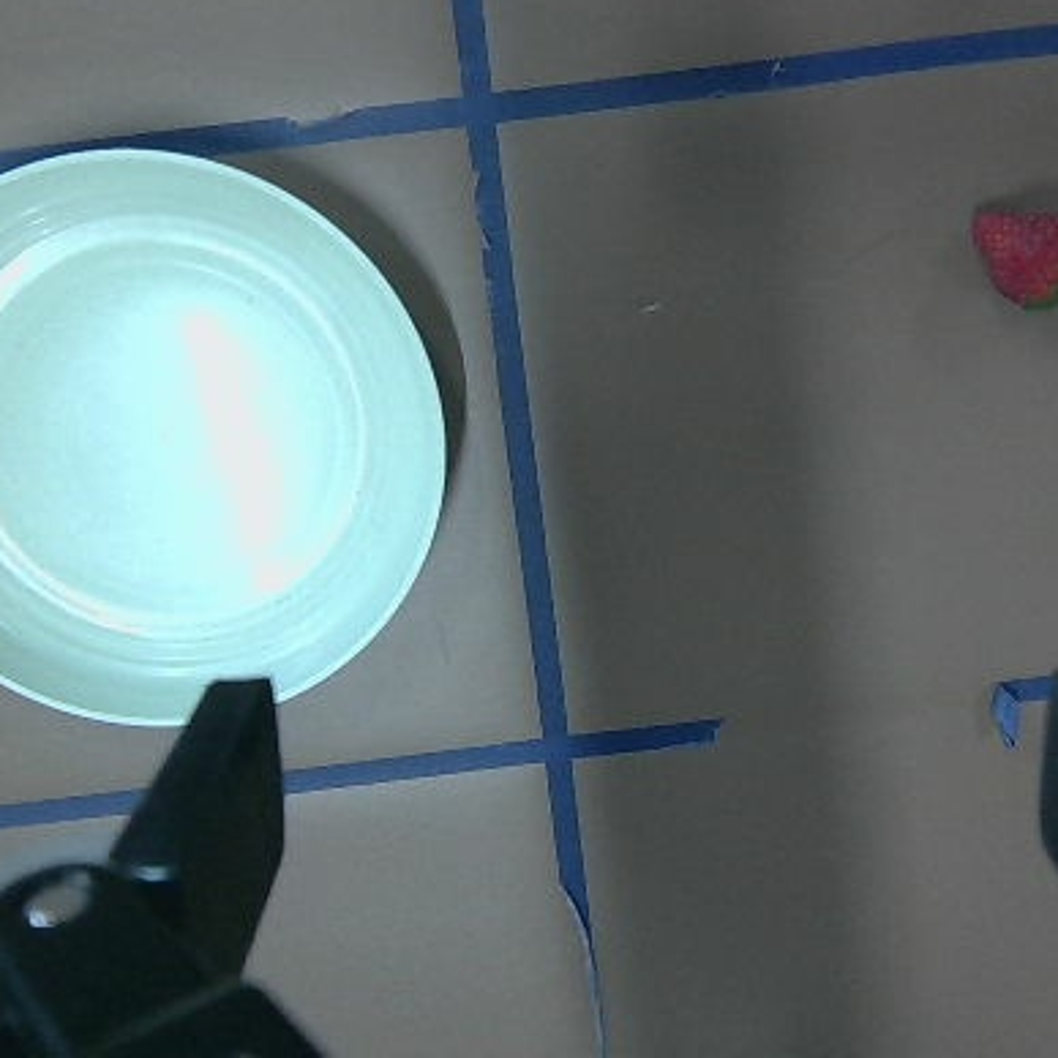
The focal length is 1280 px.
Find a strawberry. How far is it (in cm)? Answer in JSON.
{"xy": [1032, 252], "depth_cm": 41.5}
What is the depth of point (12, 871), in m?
0.486
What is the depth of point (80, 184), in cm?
40.8
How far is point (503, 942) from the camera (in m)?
0.502
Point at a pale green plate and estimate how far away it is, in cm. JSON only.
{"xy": [143, 404], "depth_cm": 43.8}
